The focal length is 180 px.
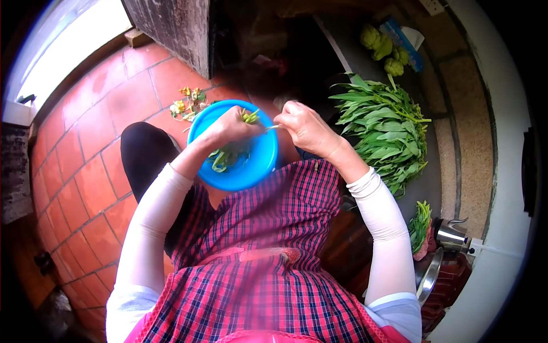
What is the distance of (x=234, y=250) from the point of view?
1.094ft

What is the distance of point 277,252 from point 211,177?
12.84 inches

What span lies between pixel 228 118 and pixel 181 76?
0.608 m

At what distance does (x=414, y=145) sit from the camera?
10.71 inches

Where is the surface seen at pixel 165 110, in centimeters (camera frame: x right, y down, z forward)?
(-45.3, -27.1, 65.3)

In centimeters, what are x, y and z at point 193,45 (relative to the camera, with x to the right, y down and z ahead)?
(-24.4, -41.7, 43.3)

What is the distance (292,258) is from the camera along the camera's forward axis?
0.971ft

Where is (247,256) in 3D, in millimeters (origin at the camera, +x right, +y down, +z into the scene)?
(-39, 167, 318)

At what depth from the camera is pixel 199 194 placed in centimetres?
39.4

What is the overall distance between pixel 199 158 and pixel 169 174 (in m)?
0.060

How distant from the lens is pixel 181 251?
0.320m

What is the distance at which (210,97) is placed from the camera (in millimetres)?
715

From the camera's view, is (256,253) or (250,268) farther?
(256,253)

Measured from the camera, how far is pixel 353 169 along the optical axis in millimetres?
270

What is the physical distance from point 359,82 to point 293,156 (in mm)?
435

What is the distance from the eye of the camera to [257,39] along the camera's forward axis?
57.5 cm

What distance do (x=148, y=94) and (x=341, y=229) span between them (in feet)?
4.199

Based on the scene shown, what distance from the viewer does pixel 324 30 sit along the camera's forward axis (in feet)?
1.028

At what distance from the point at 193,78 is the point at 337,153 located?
2.390 ft

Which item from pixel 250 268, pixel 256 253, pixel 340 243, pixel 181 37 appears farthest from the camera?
pixel 340 243

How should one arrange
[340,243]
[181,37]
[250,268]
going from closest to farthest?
[250,268], [181,37], [340,243]

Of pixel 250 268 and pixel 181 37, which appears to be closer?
pixel 250 268
